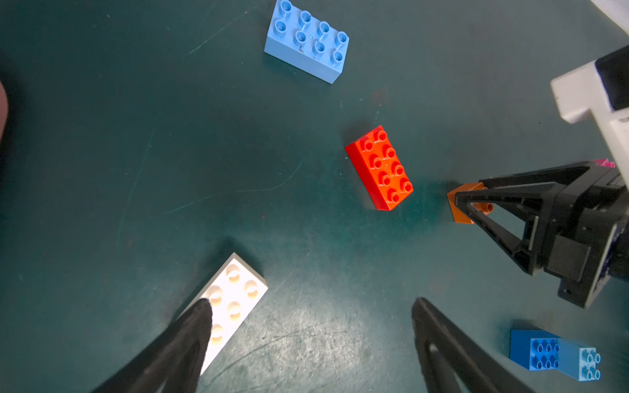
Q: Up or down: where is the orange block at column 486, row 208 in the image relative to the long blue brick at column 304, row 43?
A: down
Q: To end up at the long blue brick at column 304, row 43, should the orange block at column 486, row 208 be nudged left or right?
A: left
